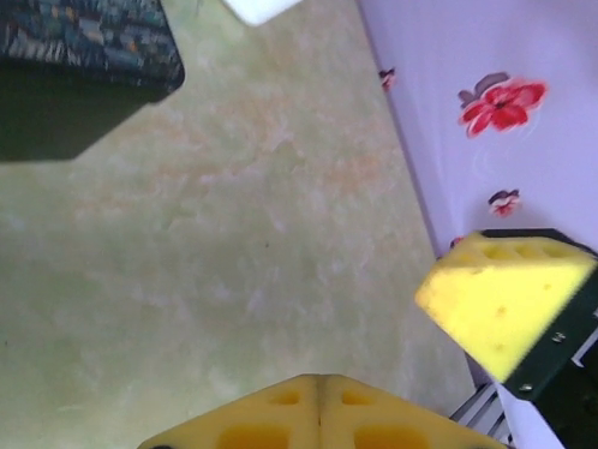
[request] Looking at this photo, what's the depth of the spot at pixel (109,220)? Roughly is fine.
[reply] Depth: 0.26 m.
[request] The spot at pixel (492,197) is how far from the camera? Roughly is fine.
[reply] Its depth is about 0.66 m.
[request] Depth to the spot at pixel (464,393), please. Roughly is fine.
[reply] I'd estimate 0.56 m.
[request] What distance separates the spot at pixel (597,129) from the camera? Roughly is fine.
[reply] 0.58 m or so.
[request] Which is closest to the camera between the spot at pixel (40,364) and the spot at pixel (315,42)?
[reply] I'd say the spot at pixel (40,364).
